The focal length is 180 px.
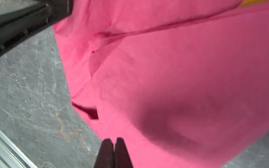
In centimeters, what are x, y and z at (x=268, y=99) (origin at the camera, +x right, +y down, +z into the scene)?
(6.2, 0.6, 9.6)

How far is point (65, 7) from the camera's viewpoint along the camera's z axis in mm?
108

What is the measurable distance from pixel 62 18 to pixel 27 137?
0.149m

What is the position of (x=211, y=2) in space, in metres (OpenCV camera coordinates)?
(0.040, -0.040, 0.095)

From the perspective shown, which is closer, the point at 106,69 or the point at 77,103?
the point at 106,69

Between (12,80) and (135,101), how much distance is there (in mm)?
141

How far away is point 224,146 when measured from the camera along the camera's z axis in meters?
0.111

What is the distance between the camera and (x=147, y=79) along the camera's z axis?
0.112 meters

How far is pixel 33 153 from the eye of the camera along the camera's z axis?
20.7 centimetres

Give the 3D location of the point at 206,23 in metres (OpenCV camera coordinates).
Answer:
(0.035, -0.029, 0.091)

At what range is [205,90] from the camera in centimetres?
10.3

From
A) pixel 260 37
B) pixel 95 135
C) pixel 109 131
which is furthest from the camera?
pixel 95 135

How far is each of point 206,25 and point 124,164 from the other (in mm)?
71

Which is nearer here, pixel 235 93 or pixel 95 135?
pixel 235 93

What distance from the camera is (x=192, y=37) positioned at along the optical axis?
9.6cm

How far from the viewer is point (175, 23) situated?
0.103 metres

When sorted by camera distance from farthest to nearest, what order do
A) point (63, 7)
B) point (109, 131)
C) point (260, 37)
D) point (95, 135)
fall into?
point (95, 135), point (109, 131), point (63, 7), point (260, 37)

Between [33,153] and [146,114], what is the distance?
0.158m

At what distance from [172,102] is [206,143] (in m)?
0.027

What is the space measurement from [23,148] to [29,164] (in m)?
0.019

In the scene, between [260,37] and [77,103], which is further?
[77,103]

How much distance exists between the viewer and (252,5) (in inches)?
3.40

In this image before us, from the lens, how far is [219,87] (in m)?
0.100
